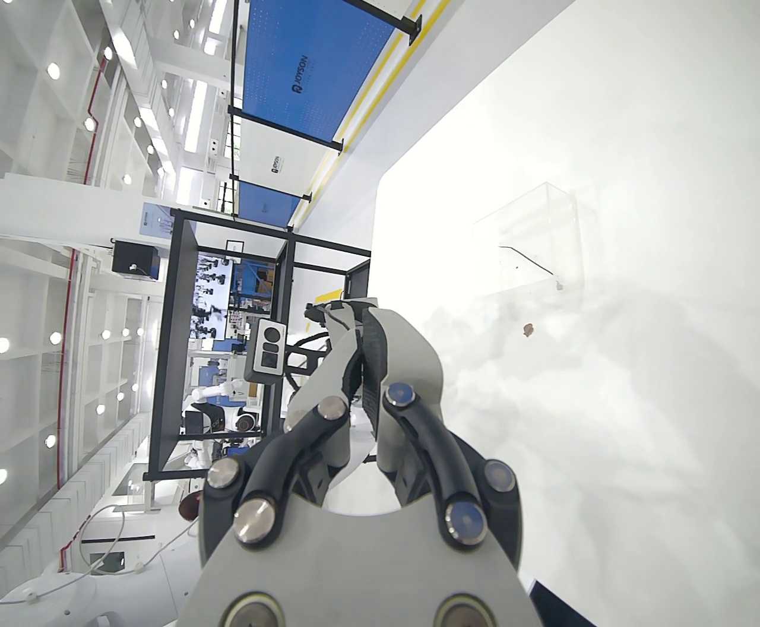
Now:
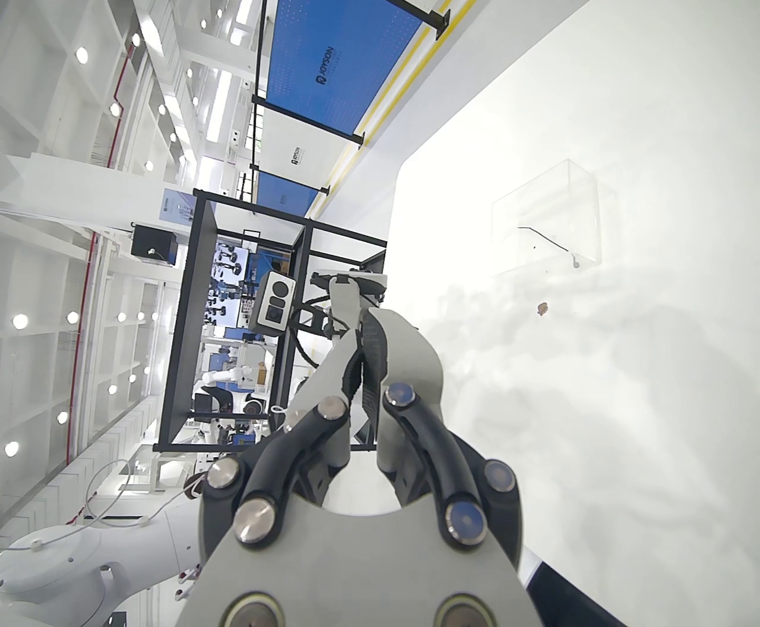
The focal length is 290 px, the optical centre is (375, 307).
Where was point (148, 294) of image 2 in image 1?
[132, 309]
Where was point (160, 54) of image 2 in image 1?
[133, 67]
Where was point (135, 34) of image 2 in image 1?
[107, 48]
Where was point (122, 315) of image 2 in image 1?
[106, 332]
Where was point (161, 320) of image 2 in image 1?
[147, 335]
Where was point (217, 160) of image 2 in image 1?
[196, 170]
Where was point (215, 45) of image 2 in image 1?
[189, 55]
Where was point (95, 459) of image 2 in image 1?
[87, 481]
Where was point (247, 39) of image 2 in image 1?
[221, 48]
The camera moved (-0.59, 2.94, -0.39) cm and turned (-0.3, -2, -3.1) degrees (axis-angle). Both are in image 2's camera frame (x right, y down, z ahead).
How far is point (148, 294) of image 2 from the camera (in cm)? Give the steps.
Same point in image 1: (132, 309)
Lens distortion: too large to triangulate
Depth ~ 444.1 cm
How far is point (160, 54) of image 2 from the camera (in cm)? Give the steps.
Same point in image 1: (133, 67)
Lens distortion: too large to triangulate
Depth ~ 314.4 cm
